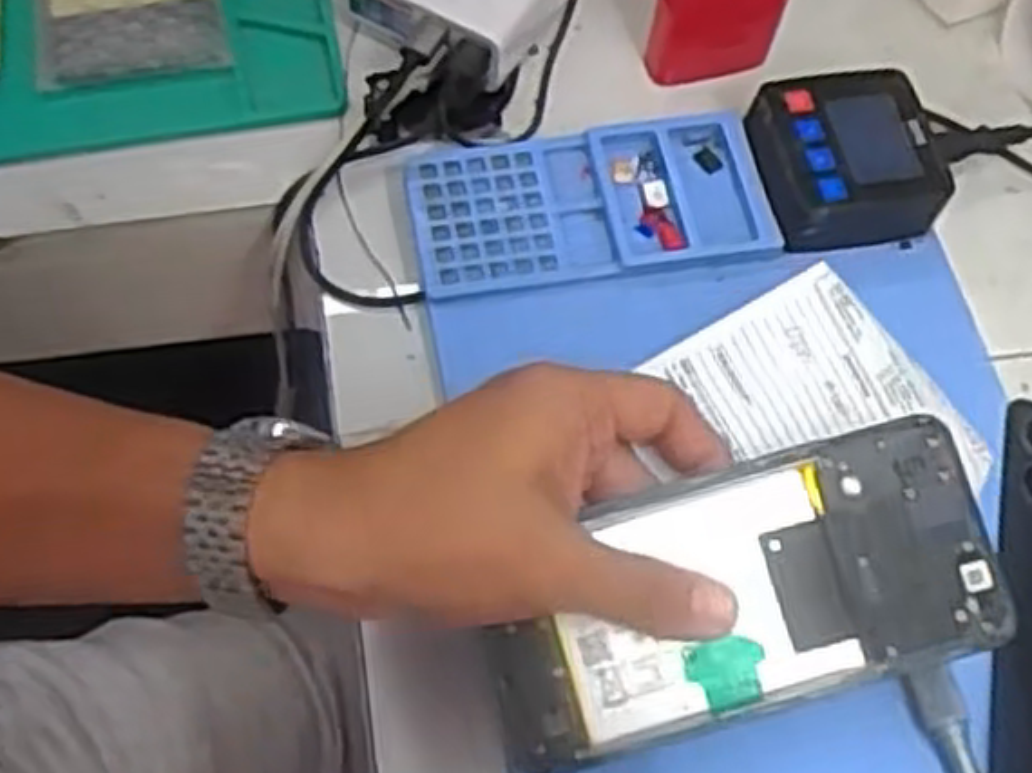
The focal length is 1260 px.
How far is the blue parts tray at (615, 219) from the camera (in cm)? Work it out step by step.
Edges: (411, 231), (760, 181)
Actual span ≈ 15.0 cm
Span in the image = √((760 - 411)² + (231 - 181)²) = 353 px
Depth = focal length · actual span / span in the image = 1260 · 15.0 / 353 = 53.5 cm
